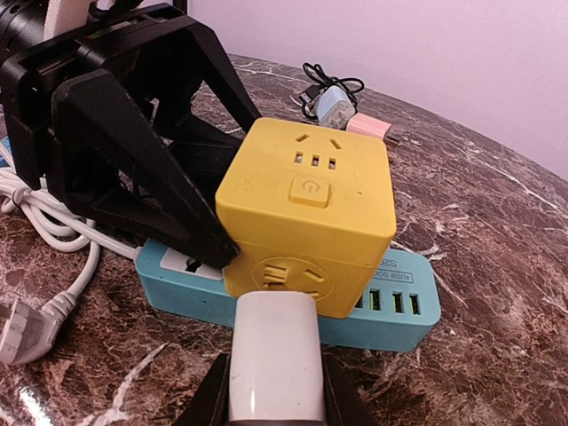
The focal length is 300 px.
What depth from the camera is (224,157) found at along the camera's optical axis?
5.61 inches

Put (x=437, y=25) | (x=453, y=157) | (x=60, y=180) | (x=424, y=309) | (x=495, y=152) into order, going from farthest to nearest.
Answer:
(x=437, y=25) > (x=495, y=152) > (x=453, y=157) > (x=424, y=309) > (x=60, y=180)

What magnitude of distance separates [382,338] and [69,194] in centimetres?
15.7

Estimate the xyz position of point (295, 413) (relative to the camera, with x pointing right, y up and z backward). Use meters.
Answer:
(0.005, -0.048, -0.063)

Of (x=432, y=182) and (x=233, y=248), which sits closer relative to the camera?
(x=233, y=248)

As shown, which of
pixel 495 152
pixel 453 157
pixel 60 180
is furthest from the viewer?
pixel 495 152

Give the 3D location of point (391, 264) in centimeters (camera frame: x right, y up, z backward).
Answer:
(6.1, -2.6, -15.1)

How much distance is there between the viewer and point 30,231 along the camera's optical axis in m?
0.18

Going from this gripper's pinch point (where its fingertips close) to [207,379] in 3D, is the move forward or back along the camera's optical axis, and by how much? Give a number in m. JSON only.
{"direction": "back", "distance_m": 0.019}

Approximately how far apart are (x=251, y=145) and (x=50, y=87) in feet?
0.26

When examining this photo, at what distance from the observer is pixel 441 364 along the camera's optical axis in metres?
0.14

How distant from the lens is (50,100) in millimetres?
86

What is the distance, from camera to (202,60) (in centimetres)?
13.2

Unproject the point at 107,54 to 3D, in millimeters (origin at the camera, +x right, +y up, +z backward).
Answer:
(-59, 56, -85)

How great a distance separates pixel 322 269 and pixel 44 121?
11.4 centimetres

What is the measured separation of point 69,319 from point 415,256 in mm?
199

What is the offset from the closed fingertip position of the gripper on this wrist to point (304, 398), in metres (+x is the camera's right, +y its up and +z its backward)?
(0.007, 0.006, 0.027)

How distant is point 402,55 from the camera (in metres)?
0.47

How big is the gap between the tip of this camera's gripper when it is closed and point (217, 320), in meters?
0.06

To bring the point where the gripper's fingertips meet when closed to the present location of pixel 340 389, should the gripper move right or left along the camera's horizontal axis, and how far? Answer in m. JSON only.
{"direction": "right", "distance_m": 0.017}

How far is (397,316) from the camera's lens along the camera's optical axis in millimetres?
128

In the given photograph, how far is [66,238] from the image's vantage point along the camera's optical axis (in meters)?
0.18

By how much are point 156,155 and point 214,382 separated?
6.8 centimetres

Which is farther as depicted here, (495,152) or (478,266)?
(495,152)

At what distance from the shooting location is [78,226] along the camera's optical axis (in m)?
0.18

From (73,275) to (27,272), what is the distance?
0.04m

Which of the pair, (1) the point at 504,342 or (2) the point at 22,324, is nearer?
(2) the point at 22,324
